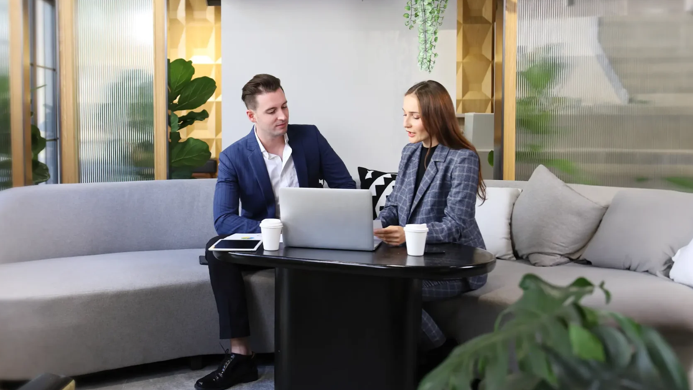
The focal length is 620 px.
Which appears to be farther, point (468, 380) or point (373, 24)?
point (373, 24)

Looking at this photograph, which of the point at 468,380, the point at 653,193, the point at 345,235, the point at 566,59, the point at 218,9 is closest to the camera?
the point at 468,380

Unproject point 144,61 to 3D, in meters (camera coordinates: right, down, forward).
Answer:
(-1.08, -0.72, 3.34)

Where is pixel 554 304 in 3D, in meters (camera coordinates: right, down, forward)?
(0.19, 0.10, 0.57)

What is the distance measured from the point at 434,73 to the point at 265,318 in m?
1.69

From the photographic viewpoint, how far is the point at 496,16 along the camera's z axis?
11.4 feet

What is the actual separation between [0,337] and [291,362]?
4.09 ft

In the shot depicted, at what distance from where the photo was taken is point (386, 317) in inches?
79.5

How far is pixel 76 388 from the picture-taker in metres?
2.46

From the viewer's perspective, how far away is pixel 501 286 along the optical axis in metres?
2.44

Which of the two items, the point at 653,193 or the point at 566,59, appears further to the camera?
the point at 566,59

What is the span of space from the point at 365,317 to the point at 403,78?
1.84 metres

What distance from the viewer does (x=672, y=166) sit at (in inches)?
101

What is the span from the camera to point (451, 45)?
3.52 m

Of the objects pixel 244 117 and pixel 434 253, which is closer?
pixel 434 253

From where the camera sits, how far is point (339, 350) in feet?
6.71

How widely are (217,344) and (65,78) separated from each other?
5.36ft

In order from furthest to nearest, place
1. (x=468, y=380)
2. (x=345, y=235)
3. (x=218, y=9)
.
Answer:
(x=218, y=9) → (x=345, y=235) → (x=468, y=380)

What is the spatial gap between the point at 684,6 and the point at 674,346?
203cm

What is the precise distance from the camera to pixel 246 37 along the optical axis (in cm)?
349

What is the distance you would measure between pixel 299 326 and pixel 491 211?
4.27ft

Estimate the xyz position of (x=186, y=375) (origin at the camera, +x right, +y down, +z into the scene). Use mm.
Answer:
(-669, 752, 2619)

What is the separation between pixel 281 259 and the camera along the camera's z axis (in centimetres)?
186
